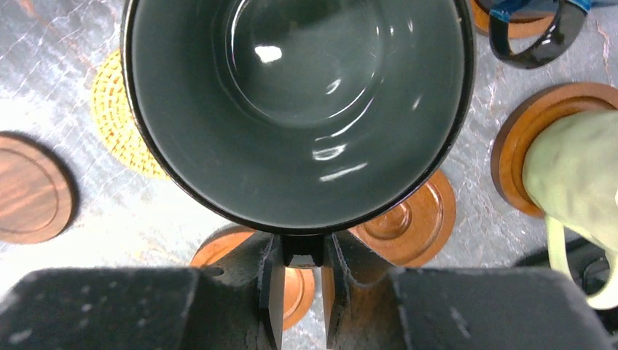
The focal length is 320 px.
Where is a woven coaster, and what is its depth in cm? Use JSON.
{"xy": [112, 116], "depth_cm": 22.4}
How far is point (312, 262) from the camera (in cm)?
12.0
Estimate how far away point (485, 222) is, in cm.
27.1
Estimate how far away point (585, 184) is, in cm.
18.5
